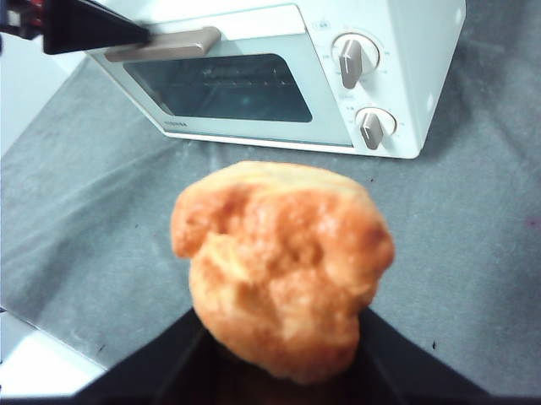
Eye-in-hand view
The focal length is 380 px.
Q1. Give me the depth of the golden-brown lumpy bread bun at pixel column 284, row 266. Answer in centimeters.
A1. 7.6

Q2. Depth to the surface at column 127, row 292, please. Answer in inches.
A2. 18.3

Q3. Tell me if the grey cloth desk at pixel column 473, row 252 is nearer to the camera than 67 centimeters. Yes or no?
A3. yes

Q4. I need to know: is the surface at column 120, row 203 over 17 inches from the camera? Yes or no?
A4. yes

